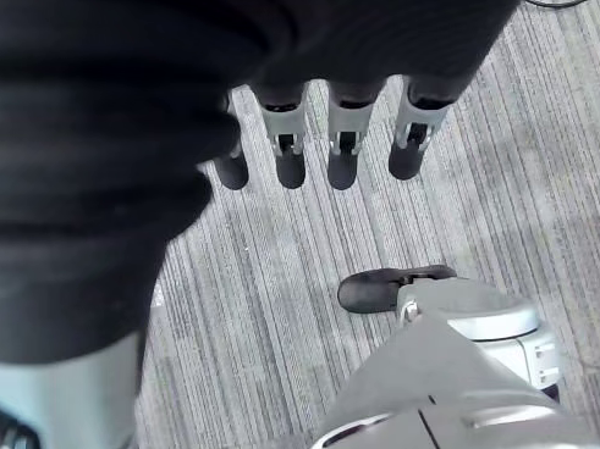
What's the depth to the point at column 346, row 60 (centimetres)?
Measured from the camera, the point at column 346, row 60 is 8.8 cm away.

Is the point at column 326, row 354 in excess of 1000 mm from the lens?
no

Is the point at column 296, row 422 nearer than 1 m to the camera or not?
yes

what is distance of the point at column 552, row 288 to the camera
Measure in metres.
The point at column 552, row 288 has a depth from the camera of 0.578 m.

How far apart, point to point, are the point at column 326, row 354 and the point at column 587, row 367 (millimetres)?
Measured in 3D, the distance from the point at column 326, row 354 to the point at column 587, row 367 is 376 mm.

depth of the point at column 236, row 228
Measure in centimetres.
Along the camera's viewing axis, the point at column 236, row 228 is 60.8 cm out.

